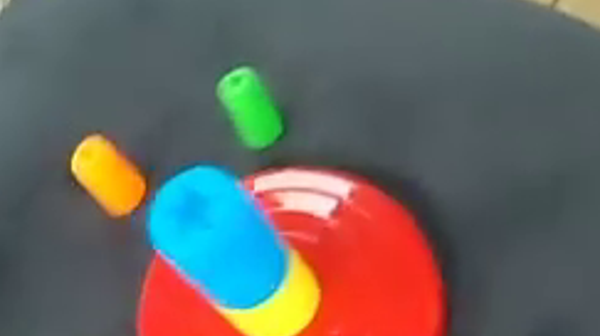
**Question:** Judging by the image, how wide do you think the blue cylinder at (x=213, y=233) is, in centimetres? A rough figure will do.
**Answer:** roughly 4 cm

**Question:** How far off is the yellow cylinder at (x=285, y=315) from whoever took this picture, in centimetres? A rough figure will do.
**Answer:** roughly 24 cm

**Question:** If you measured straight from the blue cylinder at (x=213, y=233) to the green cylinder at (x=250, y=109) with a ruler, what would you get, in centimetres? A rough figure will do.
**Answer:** roughly 16 cm

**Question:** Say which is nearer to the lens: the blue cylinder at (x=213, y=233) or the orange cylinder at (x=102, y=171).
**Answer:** the blue cylinder

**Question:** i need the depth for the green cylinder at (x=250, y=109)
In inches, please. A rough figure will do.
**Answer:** roughly 13 in

